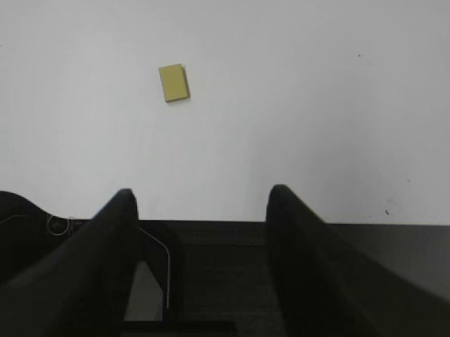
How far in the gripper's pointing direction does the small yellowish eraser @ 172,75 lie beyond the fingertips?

Roughly 231 millimeters ahead of the tips.

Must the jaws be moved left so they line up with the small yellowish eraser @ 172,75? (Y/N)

Y

